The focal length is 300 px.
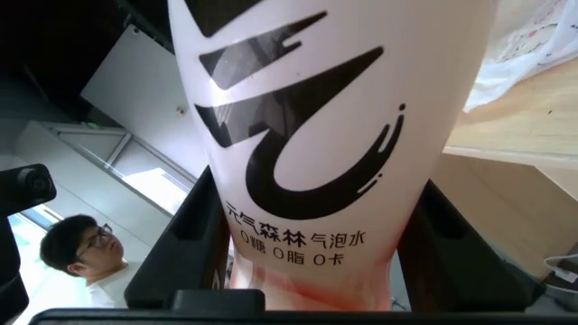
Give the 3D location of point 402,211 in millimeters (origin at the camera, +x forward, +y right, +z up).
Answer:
(77, 30, -13)

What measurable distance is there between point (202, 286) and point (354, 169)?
0.143ft

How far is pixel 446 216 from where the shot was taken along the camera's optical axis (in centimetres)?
8.6

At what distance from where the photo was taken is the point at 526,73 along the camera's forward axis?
1.150ft

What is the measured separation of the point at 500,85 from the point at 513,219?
3.162ft

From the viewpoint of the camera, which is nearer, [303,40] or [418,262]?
[303,40]

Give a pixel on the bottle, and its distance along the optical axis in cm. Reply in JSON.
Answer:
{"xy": [303, 135], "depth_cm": 5.9}

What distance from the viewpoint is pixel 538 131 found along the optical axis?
0.977ft

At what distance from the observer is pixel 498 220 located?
1065 mm

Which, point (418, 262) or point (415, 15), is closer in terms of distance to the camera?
point (415, 15)

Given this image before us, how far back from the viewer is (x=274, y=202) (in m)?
0.069

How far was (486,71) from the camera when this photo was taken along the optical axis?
40.3 centimetres

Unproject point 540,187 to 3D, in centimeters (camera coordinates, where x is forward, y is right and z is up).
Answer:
(105.9, 92.4, -9.2)

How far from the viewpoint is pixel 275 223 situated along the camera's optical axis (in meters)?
0.073

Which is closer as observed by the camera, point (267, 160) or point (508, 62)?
point (267, 160)

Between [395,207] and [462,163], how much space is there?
1.133 meters

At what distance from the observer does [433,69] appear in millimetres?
53

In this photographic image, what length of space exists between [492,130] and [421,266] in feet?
1.179
